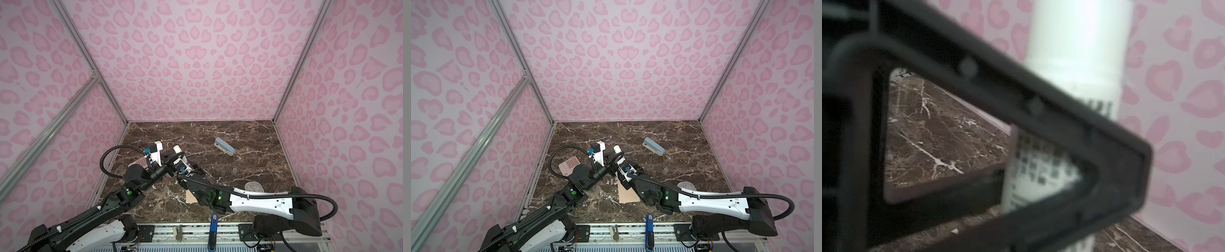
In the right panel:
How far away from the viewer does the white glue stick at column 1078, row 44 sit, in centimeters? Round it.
7 centimeters.
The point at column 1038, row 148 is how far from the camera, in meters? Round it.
0.07 meters.
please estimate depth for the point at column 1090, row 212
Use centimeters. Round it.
7 centimeters.
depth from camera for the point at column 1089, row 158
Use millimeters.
63 millimeters.
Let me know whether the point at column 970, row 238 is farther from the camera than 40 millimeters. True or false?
True.
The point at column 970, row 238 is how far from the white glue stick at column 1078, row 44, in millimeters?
44 millimeters.
